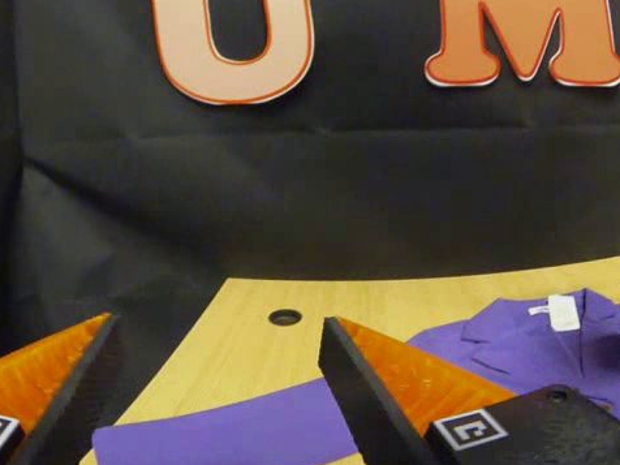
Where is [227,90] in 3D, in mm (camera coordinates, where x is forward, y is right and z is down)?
(665, -137, -275)

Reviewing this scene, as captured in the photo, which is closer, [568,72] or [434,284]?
[568,72]

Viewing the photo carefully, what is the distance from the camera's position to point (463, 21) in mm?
546

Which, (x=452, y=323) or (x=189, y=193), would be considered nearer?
(x=452, y=323)

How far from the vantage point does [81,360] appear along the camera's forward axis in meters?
0.111

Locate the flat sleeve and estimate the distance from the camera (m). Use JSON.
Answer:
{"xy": [222, 446], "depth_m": 0.411}

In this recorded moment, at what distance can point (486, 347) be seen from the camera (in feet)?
1.847

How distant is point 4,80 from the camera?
631 millimetres

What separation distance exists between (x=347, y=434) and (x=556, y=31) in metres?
0.719

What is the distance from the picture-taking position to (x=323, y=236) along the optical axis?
79.4 cm

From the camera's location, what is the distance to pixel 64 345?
11.7 cm

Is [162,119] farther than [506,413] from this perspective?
Yes

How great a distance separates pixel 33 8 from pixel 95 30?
0.187 m

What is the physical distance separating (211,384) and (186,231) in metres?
0.395

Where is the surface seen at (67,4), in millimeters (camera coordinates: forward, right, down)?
(613, -477, -512)

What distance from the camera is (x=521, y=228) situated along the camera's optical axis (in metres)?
0.741

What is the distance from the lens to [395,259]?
2.664ft

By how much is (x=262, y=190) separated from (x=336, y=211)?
0.143m
